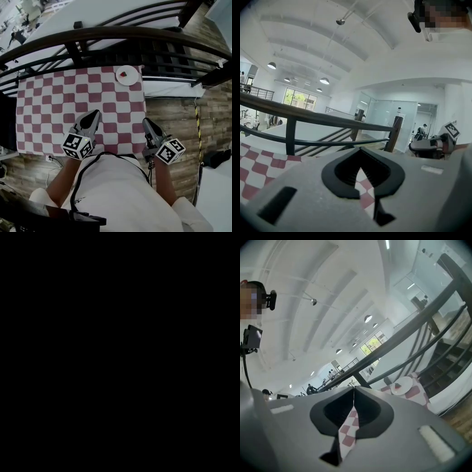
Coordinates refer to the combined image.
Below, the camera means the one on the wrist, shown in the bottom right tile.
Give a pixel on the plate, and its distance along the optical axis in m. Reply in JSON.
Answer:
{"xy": [402, 385], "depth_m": 0.402}

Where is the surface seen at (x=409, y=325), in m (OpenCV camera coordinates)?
(0.394, -0.222, 0.405)

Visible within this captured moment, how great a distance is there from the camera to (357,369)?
0.69m

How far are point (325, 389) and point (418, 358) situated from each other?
7.888 ft

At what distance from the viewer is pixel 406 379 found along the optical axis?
407mm

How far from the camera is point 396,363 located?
1.88m

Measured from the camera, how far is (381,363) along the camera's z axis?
207.1cm

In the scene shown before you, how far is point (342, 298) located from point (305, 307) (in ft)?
6.16

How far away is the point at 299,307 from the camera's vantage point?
1791 mm

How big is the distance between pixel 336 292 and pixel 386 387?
3859 millimetres

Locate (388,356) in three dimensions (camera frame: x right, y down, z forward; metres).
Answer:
(0.952, 0.023, 1.950)

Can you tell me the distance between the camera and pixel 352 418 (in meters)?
0.44

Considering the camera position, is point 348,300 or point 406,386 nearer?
point 406,386

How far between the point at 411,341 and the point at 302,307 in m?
3.90

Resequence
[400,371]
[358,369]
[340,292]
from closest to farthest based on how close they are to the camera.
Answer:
[358,369] < [400,371] < [340,292]

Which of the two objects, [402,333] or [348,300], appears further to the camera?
[348,300]

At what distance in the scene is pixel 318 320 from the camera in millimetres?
3130
